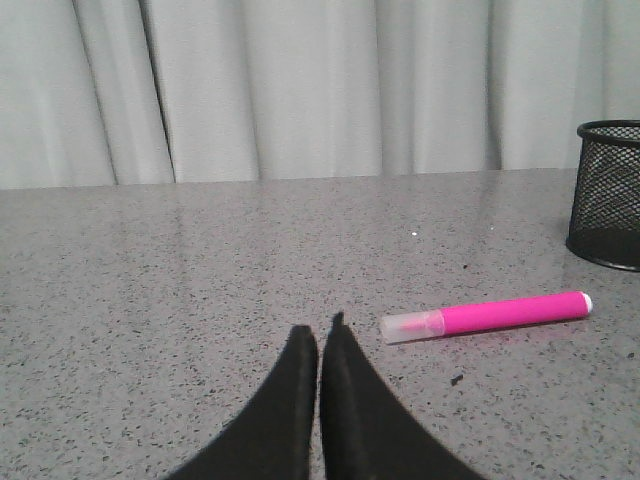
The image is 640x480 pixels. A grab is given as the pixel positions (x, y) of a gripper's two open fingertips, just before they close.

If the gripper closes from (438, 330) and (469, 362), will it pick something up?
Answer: No

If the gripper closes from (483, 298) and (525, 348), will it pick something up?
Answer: Yes

